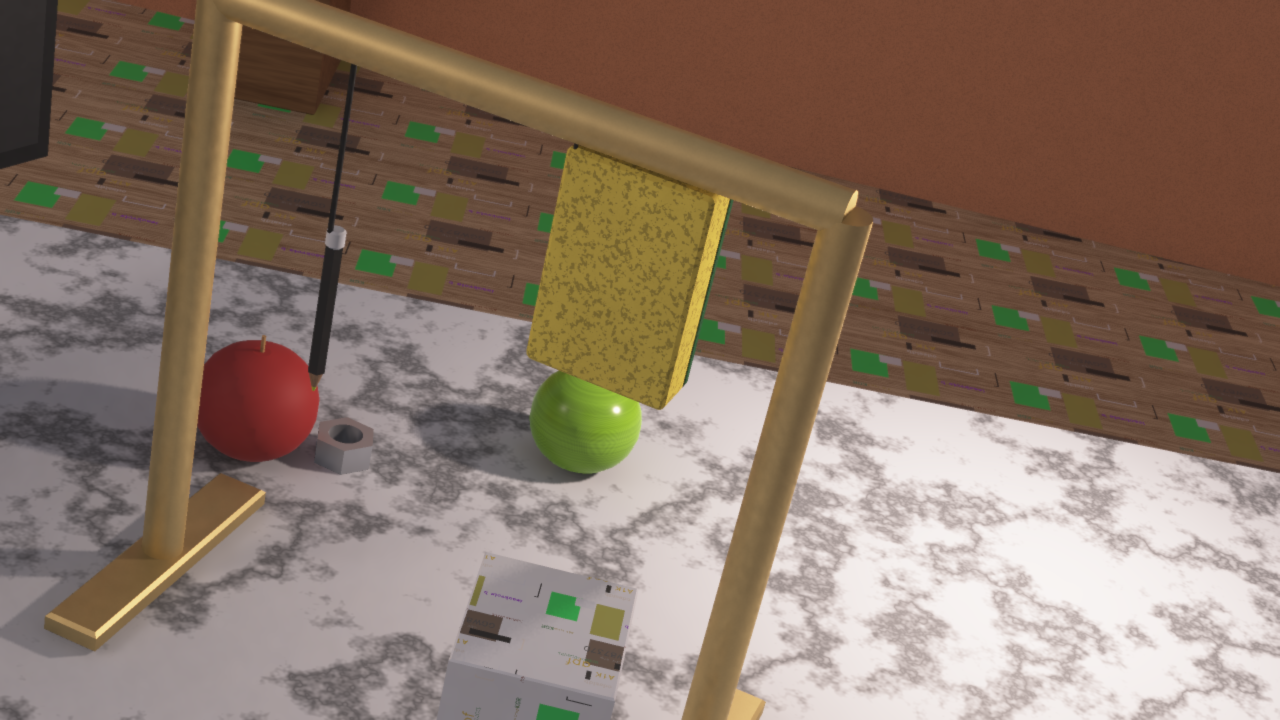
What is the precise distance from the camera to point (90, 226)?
2.96 m

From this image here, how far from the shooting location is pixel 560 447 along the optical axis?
1187 millimetres

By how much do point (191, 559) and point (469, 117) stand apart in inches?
102.07

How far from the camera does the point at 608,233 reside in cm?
87.3

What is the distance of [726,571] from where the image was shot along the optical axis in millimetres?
916

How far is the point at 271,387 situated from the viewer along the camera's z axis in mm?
1120

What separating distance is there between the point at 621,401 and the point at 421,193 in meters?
2.14

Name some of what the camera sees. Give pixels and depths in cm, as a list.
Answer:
- sponge (626,277): 87.8 cm
- pencil (326,304): 94.7 cm

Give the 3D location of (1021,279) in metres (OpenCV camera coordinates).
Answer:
(0.665, -0.140, 3.474)

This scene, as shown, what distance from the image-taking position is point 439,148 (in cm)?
344.7

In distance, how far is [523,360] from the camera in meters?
1.32

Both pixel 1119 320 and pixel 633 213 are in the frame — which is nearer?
pixel 633 213

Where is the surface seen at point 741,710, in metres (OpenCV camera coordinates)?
(0.053, 0.182, 1.033)

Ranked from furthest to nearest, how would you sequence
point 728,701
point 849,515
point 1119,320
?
point 1119,320 → point 849,515 → point 728,701

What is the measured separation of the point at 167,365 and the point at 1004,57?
9.058 feet

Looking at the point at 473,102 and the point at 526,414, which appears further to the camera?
the point at 526,414

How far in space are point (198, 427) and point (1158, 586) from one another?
0.59 metres

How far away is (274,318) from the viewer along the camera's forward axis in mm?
1302
